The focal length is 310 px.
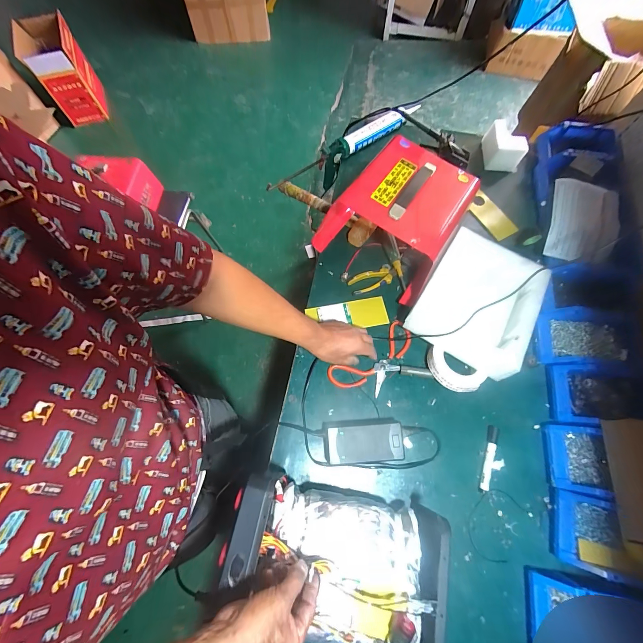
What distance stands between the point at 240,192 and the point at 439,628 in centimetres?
178.9

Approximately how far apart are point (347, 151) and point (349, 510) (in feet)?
2.870

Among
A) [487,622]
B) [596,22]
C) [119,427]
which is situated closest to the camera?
[119,427]

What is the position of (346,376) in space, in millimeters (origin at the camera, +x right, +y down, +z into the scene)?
(55, 121, 671)

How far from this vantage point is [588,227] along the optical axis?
2.346ft

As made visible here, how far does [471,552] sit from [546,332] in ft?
1.553

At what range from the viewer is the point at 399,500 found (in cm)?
59.6

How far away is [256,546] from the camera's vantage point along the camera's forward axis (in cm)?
43.6

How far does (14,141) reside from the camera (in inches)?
6.33

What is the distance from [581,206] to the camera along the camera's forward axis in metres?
0.727

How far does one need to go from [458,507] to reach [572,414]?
0.290m

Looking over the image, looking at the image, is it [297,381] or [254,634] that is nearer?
[254,634]

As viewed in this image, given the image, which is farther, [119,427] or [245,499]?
[245,499]

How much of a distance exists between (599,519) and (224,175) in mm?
1984

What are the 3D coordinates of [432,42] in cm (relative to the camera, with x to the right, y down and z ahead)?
(74.1, -185.4, 203.5)

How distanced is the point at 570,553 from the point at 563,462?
0.145 metres

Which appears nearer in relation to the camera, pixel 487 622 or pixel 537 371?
pixel 487 622

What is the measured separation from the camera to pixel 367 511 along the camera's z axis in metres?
0.515

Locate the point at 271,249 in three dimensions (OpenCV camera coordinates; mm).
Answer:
(-260, -375, 1592)

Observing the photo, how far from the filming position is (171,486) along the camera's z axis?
0.306 meters

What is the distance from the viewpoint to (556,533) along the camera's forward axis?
1.785ft

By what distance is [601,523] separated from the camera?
545 millimetres

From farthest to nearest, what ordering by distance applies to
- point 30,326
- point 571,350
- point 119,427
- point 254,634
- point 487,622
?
point 571,350, point 487,622, point 254,634, point 119,427, point 30,326
